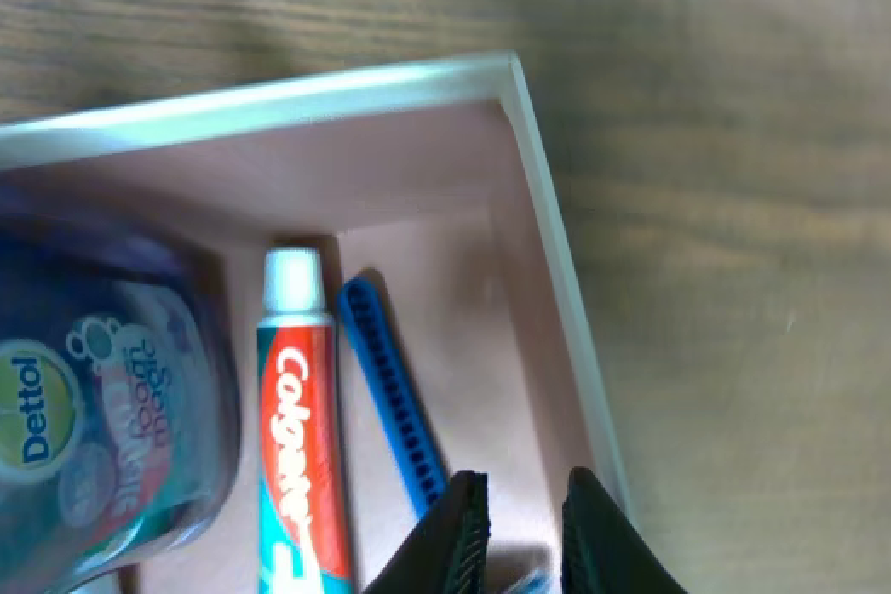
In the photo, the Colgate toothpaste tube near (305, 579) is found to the left of the gripper.
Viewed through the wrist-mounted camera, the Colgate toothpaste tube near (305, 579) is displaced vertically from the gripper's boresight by 63 mm down.
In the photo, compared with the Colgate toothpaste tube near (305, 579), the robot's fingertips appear higher.
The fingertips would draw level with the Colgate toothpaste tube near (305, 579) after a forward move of 32 mm.
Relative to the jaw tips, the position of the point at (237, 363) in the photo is higher.
